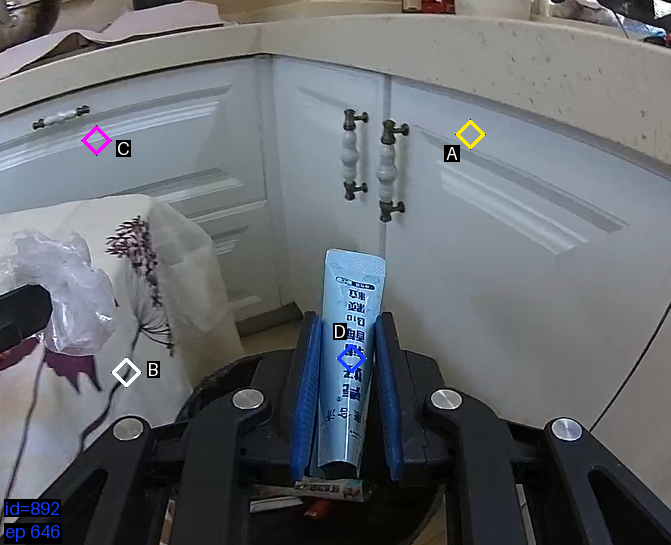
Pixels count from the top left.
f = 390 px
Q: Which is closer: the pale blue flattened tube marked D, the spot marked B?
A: That's the pale blue flattened tube marked D.
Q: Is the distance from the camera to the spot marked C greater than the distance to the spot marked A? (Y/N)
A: Y
